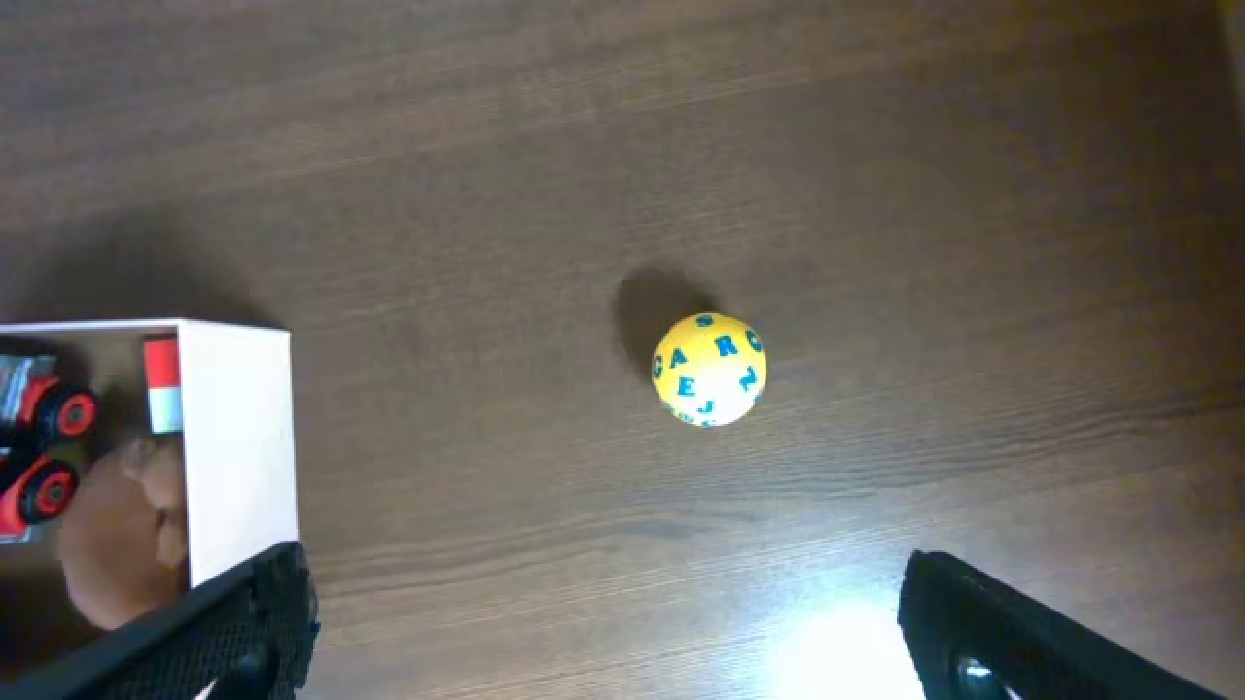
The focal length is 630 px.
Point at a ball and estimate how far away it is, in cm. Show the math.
Position in the image: (711, 350)
Edges: (652, 370), (765, 370)
Size in the image = 765 - 652 = 113 px
Real size ≈ 6.3 cm
Depth = focal length × real size / size in the image = 630 × 6.3 / 113 = 35.1 cm
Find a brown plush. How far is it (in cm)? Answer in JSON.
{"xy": [123, 522], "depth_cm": 32.4}
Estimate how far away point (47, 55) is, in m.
0.40
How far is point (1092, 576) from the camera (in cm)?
41.1
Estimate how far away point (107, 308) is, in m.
0.40
